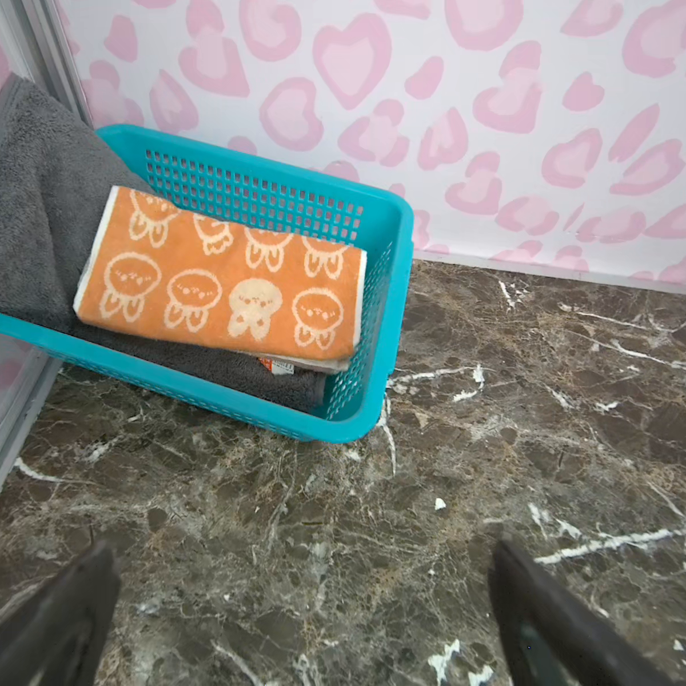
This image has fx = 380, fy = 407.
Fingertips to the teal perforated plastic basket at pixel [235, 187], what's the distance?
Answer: 0.40 metres
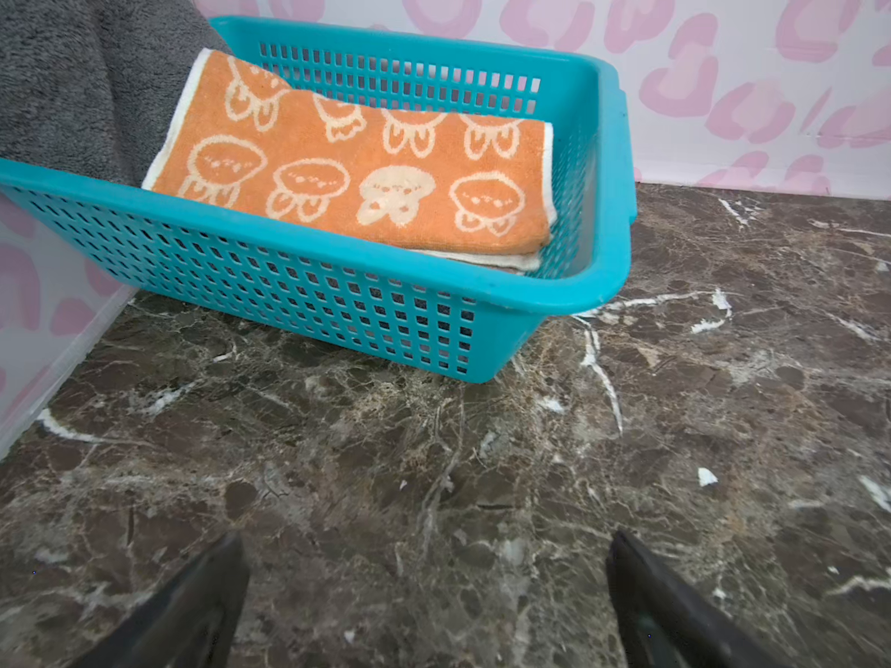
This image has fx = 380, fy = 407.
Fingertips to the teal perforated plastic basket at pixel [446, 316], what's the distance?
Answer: 0.09 metres
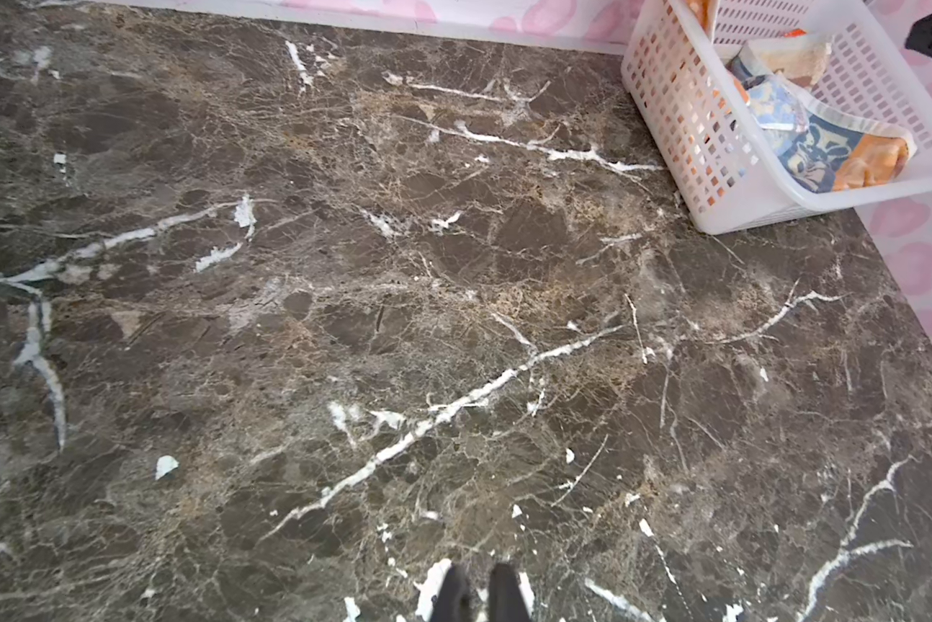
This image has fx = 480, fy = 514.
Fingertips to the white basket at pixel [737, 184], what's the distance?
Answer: 0.40 metres
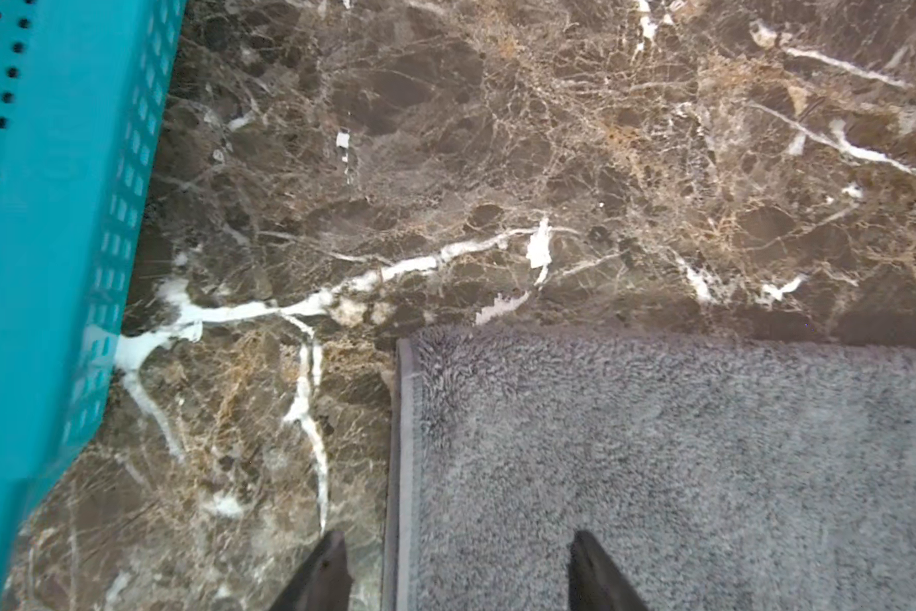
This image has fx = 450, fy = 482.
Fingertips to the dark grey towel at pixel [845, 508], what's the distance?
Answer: 0.21 metres
